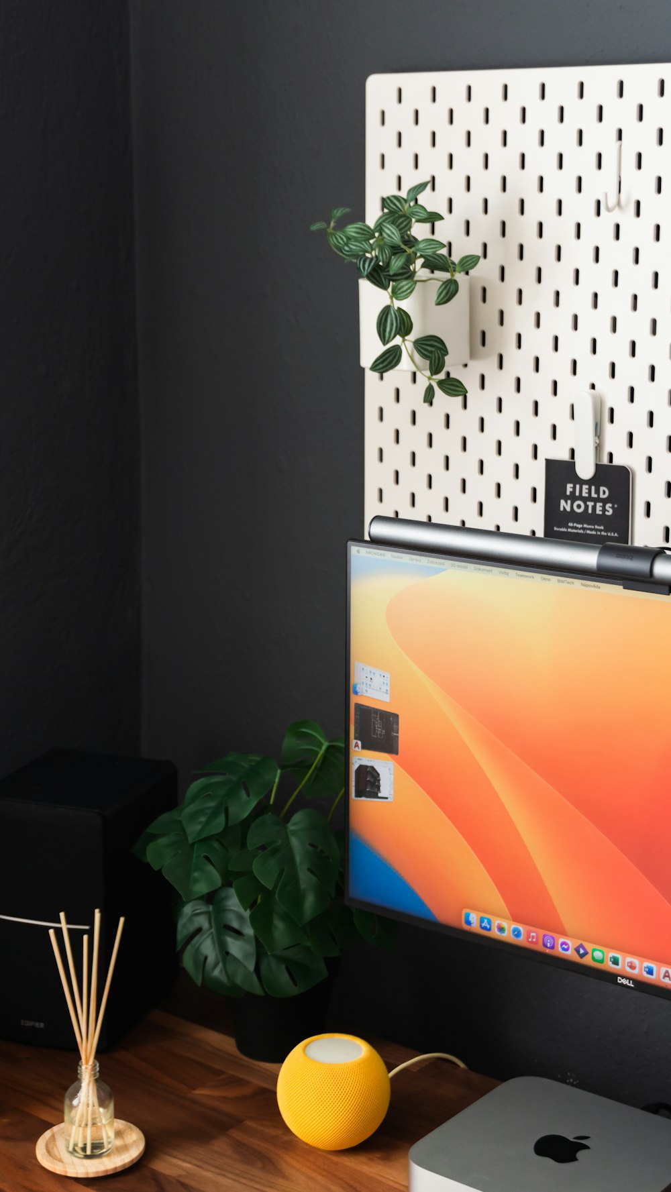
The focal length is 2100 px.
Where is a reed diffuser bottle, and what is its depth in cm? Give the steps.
Location: (87, 1035)
Endpoints: (90, 1156), (96, 911)
Apparent size = sqrt((96 - 90)^2 + (1156 - 911)^2) = 245 px
True size ≈ 21.5 cm
Depth = focal length * true size / apparent size = 2100 * 21.5 / 245 = 184.3 cm
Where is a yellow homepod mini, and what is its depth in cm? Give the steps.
Location: (333, 1091)
Endpoints: (327, 1149), (340, 1035)
Apparent size = sqrt((340 - 327)^2 + (1149 - 1035)^2) = 115 px
True size ≈ 10.0 cm
Depth = focal length * true size / apparent size = 2100 * 10.0 / 115 = 182.6 cm
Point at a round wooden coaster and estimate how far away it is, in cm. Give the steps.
Location: (90, 1167)
Endpoints: (37, 1156), (143, 1148)
Apparent size = sqrt((143 - 37)^2 + (1156 - 1148)^2) = 106 px
True size ≈ 9.2 cm
Depth = focal length * true size / apparent size = 2100 * 9.2 / 106 = 182.3 cm
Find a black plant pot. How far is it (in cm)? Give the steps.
Location: (280, 1019)
Endpoints: (236, 1042), (331, 991)
Apparent size = sqrt((331 - 236)^2 + (1042 - 991)^2) = 108 px
True size ≈ 10.3 cm
Depth = focal length * true size / apparent size = 2100 * 10.3 / 108 = 200.3 cm
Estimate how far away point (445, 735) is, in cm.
179.8
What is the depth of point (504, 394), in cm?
191.8
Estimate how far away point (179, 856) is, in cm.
195.9
